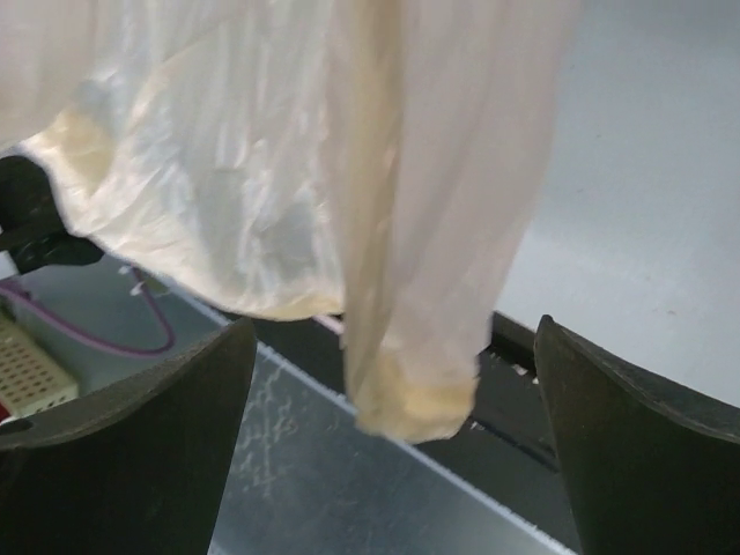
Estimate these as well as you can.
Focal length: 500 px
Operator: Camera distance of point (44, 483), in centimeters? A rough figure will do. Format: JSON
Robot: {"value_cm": 6}
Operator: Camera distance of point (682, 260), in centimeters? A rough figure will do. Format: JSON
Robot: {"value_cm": 28}
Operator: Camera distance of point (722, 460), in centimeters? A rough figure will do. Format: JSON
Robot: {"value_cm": 6}
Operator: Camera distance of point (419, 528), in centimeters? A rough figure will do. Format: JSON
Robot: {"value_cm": 45}
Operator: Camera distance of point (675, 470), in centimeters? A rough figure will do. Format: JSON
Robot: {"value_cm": 7}
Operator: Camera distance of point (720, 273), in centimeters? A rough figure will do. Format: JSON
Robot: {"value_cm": 27}
